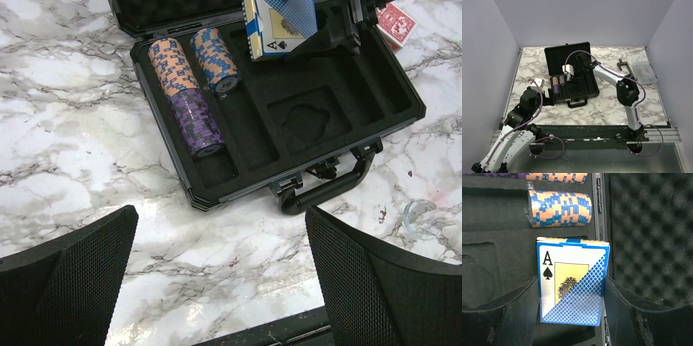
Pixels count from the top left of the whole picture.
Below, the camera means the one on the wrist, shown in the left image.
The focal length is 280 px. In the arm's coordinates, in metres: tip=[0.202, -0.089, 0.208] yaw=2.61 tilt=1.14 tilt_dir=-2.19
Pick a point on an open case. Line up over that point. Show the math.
Open case: pixel (346, 94)
Where the gripper would land: (197, 233)
Offset right in the image ≈ 0.192 m
Offset up in the image ≈ 0.184 m
Image right, in the arm's axes = (cos(yaw), sin(yaw)) = (cos(2.61), sin(2.61)) = (-0.862, 0.507)
Image up, in the arm's axes = (-sin(yaw), cos(yaw)) = (-0.507, -0.862)
Move = offset right * image right + offset up * image up = 0.192 * (-0.862, 0.507) + 0.184 * (-0.507, -0.862) = (-0.259, -0.061) m
New position = tip + move = (0.202, -0.089) + (-0.259, -0.061) = (-0.057, -0.150) m
Length of the move = sqrt((-0.259)^2 + (-0.061)^2) = 0.266 m
Already lined up (within 0.02 m)? 0.266 >= 0.02, so no
